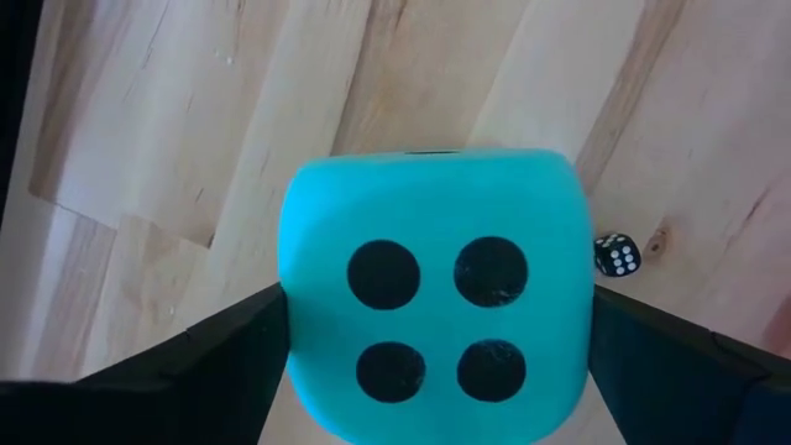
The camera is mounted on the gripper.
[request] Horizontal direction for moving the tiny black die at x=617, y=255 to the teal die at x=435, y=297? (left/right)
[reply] left
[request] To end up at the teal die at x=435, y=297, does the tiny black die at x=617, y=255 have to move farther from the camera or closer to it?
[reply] closer
